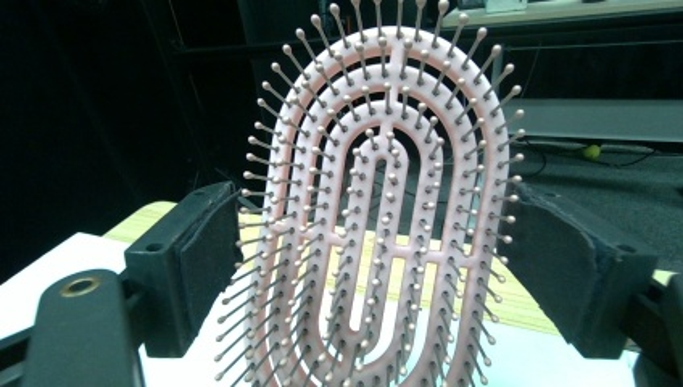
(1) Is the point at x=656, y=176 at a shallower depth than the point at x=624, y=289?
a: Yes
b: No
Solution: b
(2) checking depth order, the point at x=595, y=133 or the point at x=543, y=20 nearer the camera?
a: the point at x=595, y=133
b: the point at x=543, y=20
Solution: b
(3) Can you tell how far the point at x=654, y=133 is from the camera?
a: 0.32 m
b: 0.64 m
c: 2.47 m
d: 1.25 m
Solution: d
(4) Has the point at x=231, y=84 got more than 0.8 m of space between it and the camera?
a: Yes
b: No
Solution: a
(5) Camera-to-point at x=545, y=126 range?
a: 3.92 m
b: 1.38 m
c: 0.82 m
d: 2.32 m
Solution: b
